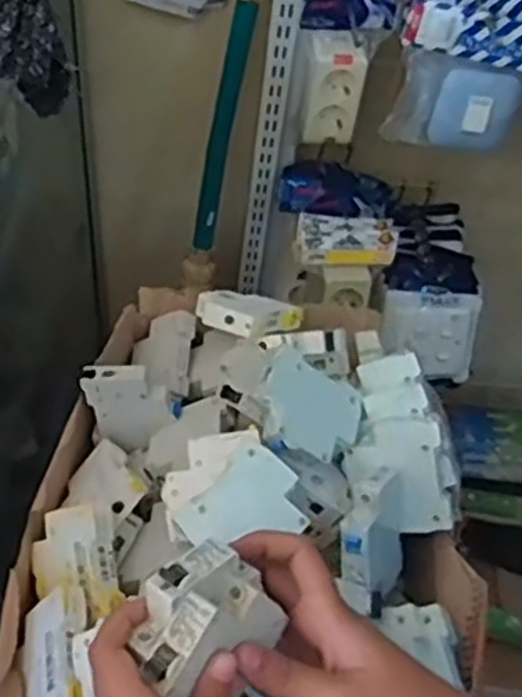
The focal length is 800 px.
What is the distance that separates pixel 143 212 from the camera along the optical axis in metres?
1.210

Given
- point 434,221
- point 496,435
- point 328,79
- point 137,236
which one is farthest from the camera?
point 496,435

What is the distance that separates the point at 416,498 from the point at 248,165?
24.43 inches

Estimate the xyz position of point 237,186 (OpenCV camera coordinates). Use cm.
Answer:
(-3.6, -23.0, 112.6)

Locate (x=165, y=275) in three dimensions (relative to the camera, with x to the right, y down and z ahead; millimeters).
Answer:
(-157, -119, 1275)

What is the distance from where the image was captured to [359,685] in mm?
366

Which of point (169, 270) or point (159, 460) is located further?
point (169, 270)

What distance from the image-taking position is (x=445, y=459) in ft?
1.876

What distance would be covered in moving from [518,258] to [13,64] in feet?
2.966

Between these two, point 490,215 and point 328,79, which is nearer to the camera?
point 328,79

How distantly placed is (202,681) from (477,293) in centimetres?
74.8

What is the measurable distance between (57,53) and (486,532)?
112.5 cm

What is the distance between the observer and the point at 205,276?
3.633 feet

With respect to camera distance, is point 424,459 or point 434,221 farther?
point 434,221

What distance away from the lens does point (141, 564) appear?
55.4 cm

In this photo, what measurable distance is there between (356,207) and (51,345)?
539 mm

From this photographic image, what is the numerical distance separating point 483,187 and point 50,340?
67.6 cm

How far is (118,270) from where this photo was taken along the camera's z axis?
1275mm

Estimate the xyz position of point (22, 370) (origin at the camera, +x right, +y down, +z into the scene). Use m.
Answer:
(-0.369, 0.034, 1.197)

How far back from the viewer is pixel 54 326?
4.079ft

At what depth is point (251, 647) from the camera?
37.5 centimetres

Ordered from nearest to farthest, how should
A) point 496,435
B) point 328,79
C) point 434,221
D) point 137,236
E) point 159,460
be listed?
1. point 159,460
2. point 328,79
3. point 434,221
4. point 137,236
5. point 496,435

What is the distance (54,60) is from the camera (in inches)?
23.44
